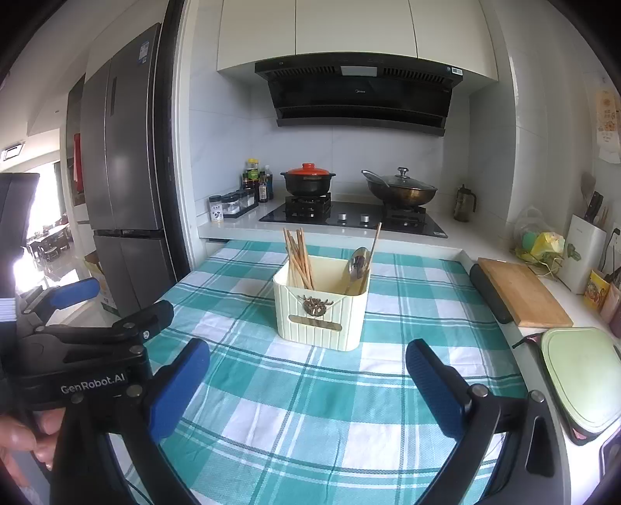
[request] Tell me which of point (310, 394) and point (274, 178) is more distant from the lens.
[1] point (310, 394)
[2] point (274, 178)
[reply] [2] point (274, 178)
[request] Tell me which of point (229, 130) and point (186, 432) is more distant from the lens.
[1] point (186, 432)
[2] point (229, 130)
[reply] [2] point (229, 130)
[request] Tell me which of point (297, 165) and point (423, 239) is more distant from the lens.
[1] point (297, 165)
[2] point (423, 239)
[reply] [1] point (297, 165)
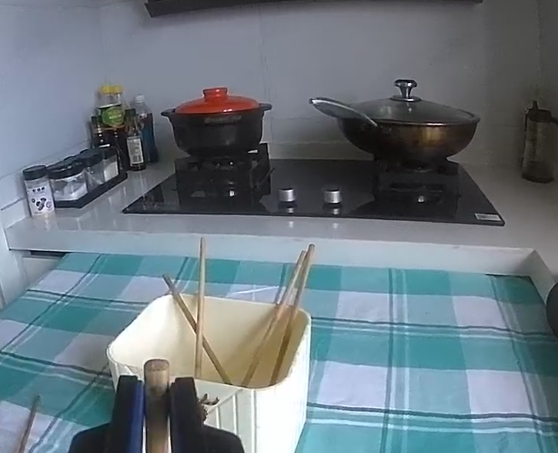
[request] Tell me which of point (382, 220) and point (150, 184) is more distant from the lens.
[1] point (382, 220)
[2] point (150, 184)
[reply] [2] point (150, 184)
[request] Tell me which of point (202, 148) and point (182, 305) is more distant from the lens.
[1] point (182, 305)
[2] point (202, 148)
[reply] [2] point (202, 148)
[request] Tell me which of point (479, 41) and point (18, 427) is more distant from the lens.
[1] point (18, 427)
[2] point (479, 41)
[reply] [2] point (479, 41)
